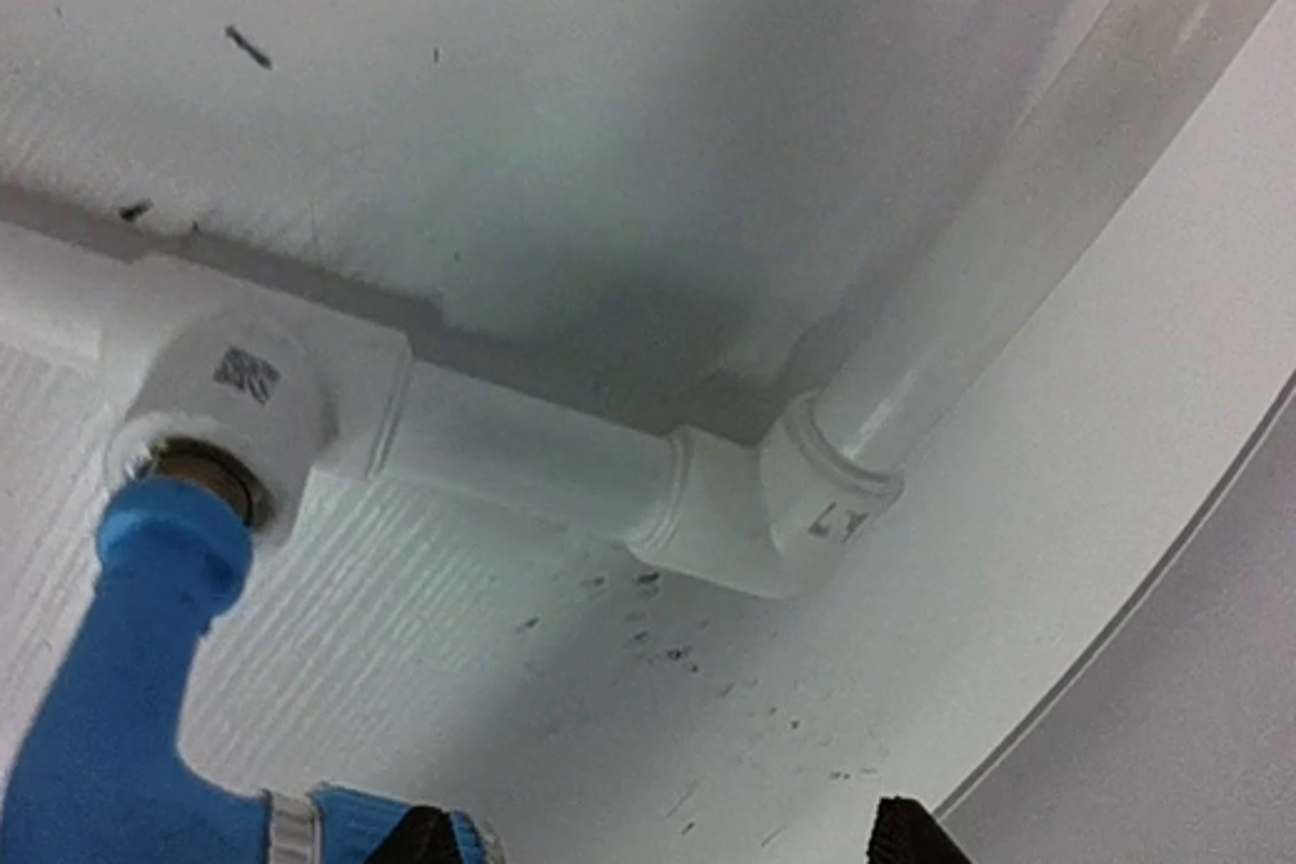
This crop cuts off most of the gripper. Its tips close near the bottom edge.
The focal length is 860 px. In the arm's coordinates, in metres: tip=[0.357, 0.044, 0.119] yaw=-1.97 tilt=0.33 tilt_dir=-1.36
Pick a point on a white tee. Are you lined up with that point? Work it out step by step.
White tee: at (263, 395)
Spot straight below the gripper: (549, 516)
Error right in the picture ≈ -0.055 m
Error up in the picture ≈ 0.039 m
Picture right, in the arm's axes = (cos(yaw), sin(yaw)) = (cos(-1.97), sin(-1.97)) = (-0.389, -0.921)
Picture up, in the arm's axes = (-sin(yaw), cos(yaw)) = (0.921, -0.389)
Move = error right × picture right + error up × picture up = -0.055 × (-0.389, -0.921) + 0.039 × (0.921, -0.389) = (0.057, 0.035) m
Goal = tip + move = (0.357, 0.044) + (0.057, 0.035) = (0.414, 0.079) m
Distance to move = √(0.057² + 0.035²) = 0.067 m
Lined up (within 0.02 m)? 0.067 ≥ 0.02, so no
